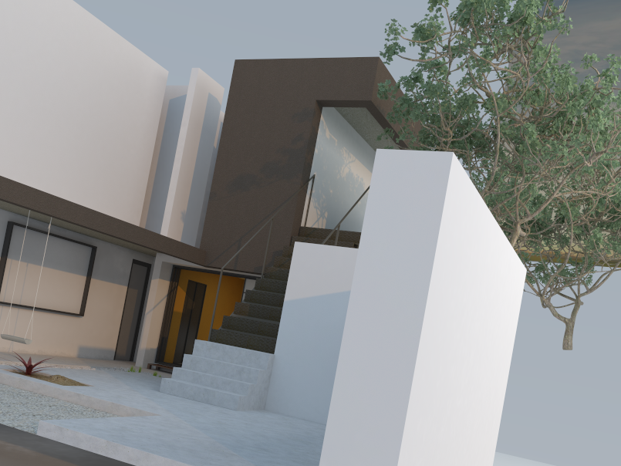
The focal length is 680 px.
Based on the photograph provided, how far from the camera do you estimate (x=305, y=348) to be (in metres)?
8.64

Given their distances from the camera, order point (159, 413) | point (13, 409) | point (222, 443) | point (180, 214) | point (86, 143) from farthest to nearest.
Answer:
point (180, 214) → point (86, 143) → point (159, 413) → point (13, 409) → point (222, 443)

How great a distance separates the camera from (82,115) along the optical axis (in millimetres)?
11810

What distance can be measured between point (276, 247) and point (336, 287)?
306 centimetres

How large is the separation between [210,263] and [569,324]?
8575 millimetres

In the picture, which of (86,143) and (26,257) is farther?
(86,143)

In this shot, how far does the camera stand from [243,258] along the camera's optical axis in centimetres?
1175

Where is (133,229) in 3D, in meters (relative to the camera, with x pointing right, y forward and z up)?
(-2.66, 10.23, 0.05)

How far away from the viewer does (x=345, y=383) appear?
4151 millimetres

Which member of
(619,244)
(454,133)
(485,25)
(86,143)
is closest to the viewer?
(485,25)

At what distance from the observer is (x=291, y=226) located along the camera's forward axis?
11.5 metres

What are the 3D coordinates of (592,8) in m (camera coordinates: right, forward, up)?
(8.74, 22.60, 6.88)

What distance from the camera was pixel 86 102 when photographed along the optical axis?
11.9 meters

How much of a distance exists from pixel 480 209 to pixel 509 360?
3.17 metres

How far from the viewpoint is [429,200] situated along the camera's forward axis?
421cm

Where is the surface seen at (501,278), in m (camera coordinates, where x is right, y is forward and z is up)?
(1.77, 6.41, -0.42)

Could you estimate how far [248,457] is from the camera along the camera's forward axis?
5130mm

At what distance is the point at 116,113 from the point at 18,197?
15.3ft

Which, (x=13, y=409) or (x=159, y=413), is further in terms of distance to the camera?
(x=159, y=413)

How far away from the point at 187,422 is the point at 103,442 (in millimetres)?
1643

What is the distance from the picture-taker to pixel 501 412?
7.64 m

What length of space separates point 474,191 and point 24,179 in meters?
8.15
